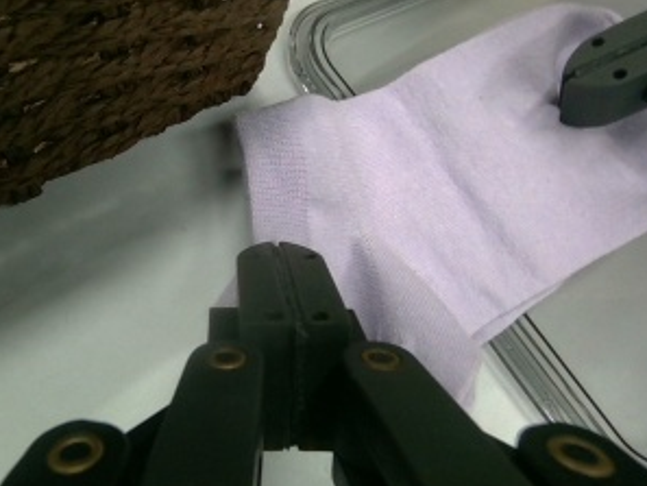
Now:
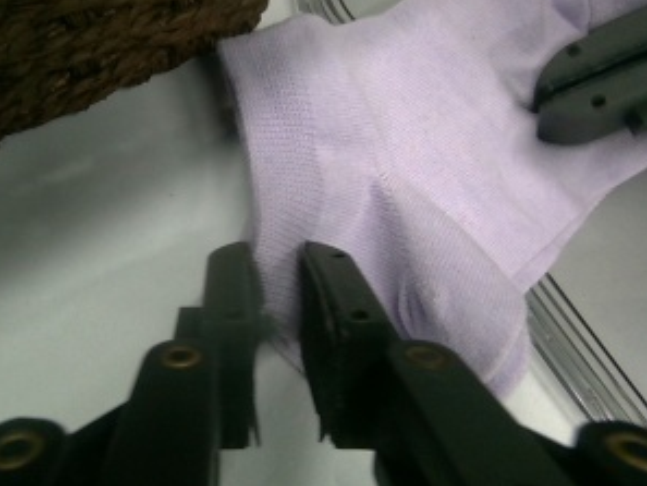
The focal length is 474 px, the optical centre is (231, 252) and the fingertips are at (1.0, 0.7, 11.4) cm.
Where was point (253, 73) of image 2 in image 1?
[260, 142]
